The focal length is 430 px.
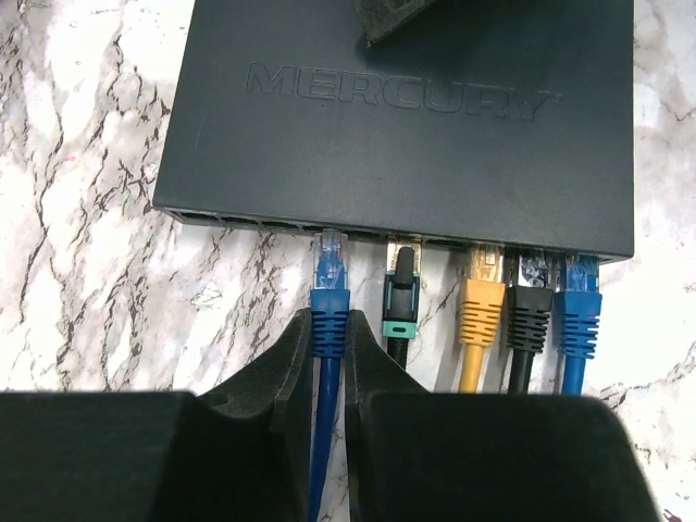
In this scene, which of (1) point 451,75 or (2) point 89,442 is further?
(1) point 451,75

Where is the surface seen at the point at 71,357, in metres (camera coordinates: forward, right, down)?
(0.157, -0.104, 0.034)

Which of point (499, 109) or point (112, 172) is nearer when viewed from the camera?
point (499, 109)

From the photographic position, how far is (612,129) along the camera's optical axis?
0.14m

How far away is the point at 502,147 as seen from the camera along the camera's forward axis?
0.14 metres

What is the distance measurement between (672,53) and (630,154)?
0.07 metres

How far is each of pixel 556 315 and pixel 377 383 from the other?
96 mm

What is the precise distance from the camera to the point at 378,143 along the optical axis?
144 mm

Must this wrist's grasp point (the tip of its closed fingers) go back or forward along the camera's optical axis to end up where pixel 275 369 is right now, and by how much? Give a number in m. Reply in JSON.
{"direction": "back", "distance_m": 0.057}

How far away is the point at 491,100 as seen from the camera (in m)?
0.15

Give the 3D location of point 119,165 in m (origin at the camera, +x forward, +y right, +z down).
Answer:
(0.170, -0.093, -0.040)

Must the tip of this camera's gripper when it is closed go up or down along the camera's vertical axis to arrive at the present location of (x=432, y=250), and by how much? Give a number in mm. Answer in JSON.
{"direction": "up", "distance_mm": 25}

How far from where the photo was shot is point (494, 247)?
143 millimetres

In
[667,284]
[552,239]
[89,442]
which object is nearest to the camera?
[89,442]

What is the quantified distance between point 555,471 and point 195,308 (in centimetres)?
14.8

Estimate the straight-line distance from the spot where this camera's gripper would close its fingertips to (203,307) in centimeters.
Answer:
5.0

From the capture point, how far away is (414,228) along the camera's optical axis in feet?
0.45

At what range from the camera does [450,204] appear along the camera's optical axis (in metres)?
0.14

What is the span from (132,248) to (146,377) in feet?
0.16

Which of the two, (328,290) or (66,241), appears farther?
(66,241)

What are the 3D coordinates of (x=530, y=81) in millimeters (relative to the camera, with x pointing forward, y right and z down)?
(147, 62, -65)

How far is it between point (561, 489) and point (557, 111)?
0.476ft

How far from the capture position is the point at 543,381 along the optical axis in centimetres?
15.3

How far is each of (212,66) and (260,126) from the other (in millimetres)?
29

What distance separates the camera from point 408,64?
0.15 meters

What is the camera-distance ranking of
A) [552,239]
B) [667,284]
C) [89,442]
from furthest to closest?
[667,284]
[552,239]
[89,442]

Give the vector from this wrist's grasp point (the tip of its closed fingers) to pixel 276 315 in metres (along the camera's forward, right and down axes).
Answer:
(0.010, -0.021, 0.000)
